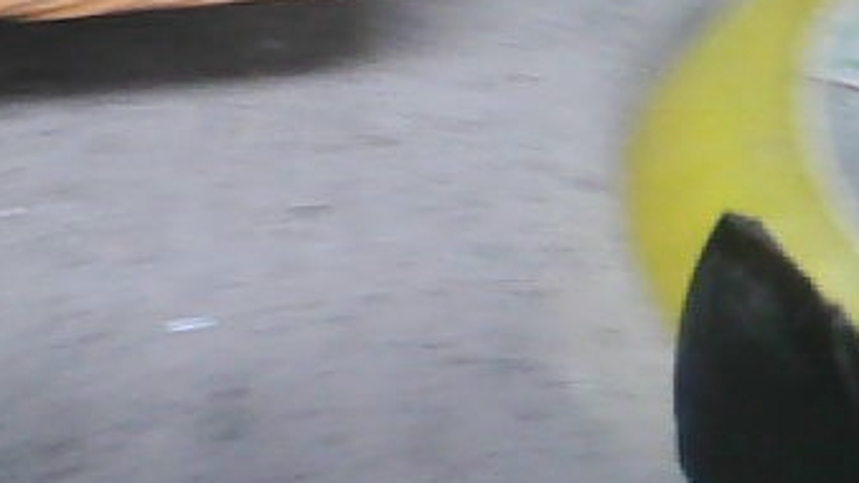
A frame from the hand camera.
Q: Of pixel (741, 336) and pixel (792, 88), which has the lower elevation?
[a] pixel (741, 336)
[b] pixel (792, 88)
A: [b]
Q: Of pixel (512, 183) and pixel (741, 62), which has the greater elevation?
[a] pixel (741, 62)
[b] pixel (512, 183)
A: [a]
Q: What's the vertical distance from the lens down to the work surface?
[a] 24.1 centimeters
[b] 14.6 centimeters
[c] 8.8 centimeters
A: [a]
